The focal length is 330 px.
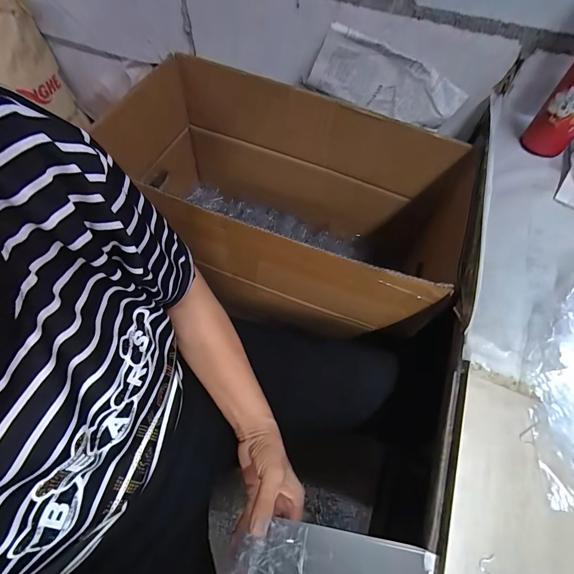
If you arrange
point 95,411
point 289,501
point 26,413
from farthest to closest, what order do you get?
point 289,501 → point 95,411 → point 26,413

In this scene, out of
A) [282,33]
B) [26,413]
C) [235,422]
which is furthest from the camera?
[282,33]

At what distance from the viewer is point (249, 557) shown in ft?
1.117

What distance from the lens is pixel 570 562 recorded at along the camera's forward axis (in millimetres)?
272

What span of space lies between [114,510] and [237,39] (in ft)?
2.892

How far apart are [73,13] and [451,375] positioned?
1.014m

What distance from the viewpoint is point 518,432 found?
324 millimetres

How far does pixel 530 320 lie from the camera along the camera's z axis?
0.384 meters

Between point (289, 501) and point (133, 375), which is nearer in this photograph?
point (133, 375)

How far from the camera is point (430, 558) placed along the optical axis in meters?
0.277

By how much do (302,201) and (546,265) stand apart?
545 mm

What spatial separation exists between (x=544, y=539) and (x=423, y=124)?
682 millimetres

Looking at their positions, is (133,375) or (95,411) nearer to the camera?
(95,411)

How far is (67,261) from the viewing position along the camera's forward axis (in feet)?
0.713

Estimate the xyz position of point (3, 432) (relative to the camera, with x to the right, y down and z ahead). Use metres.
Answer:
(-0.171, 0.088, 0.198)

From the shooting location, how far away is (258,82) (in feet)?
2.003

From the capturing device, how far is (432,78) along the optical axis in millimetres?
624

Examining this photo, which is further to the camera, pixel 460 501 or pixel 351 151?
pixel 351 151

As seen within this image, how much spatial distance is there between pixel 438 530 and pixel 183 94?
805mm

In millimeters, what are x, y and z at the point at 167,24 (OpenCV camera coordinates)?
(-239, -526, 656)

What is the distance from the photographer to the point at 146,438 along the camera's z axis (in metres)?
0.310

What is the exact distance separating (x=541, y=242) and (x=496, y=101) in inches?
13.57

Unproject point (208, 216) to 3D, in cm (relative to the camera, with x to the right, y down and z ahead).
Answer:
(-10.9, -9.9, 45.8)
